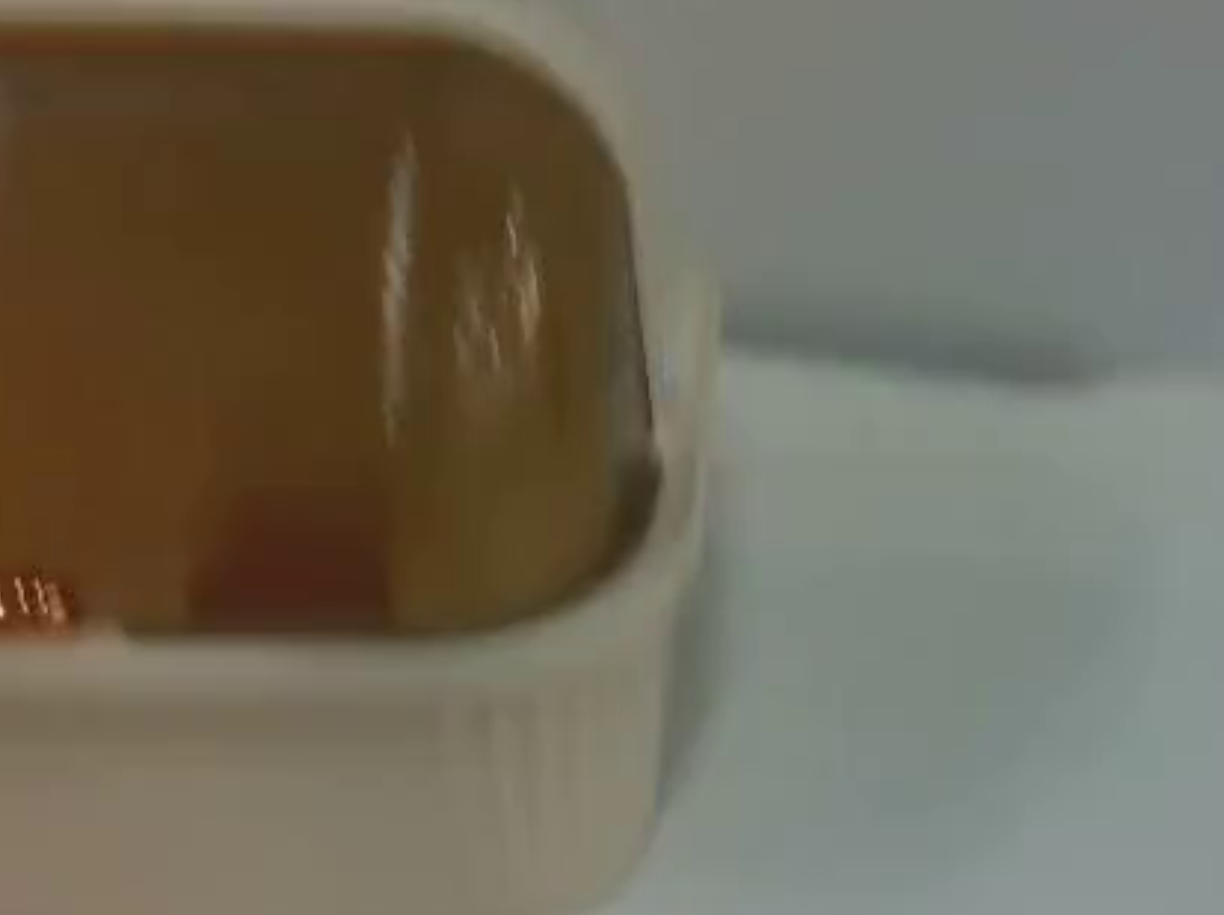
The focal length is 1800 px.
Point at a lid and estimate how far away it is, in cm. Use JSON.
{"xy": [262, 324], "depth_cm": 48.7}
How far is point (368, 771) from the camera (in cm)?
49.1
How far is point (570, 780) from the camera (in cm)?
51.5
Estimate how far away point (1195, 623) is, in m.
0.68
